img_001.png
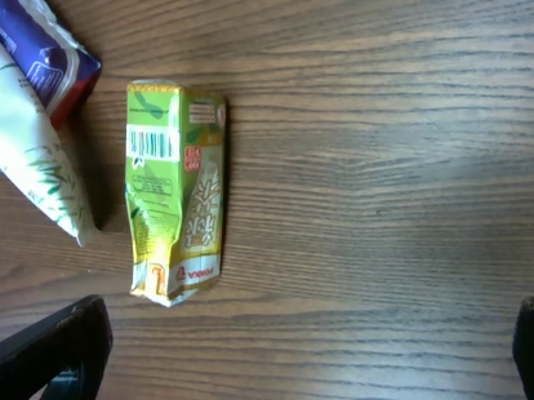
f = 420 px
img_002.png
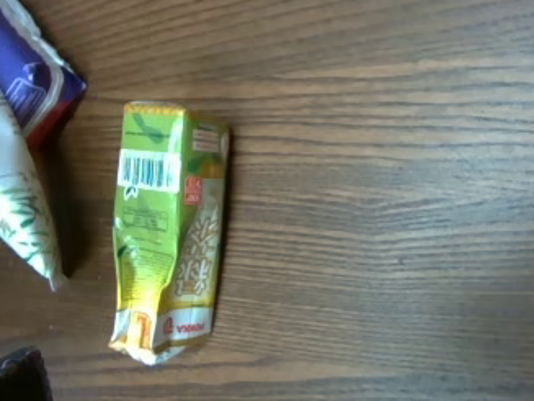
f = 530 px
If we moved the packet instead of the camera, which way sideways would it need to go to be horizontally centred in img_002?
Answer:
right
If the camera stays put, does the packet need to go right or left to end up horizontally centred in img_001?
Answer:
right
